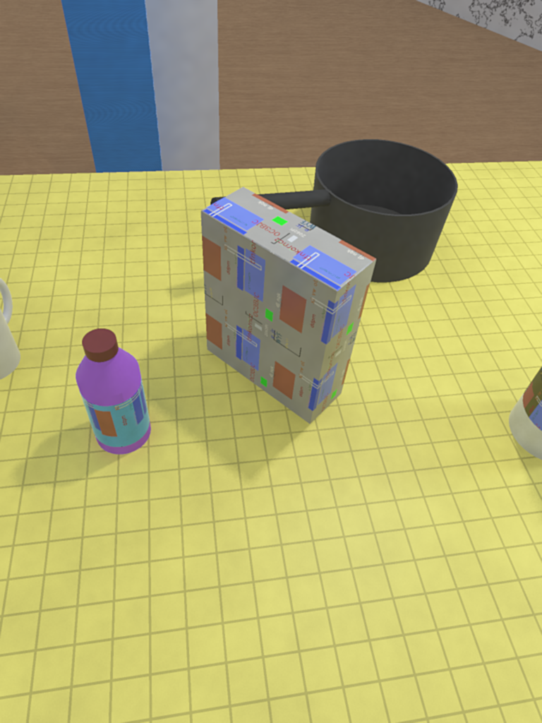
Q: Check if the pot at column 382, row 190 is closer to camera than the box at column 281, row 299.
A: no
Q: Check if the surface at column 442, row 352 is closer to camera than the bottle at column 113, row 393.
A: no
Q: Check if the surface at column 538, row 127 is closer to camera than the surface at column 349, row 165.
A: no
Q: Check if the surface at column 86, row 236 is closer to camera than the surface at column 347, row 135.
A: yes
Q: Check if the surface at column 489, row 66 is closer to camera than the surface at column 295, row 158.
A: no
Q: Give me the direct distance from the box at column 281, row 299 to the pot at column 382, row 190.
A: 45.6 centimetres
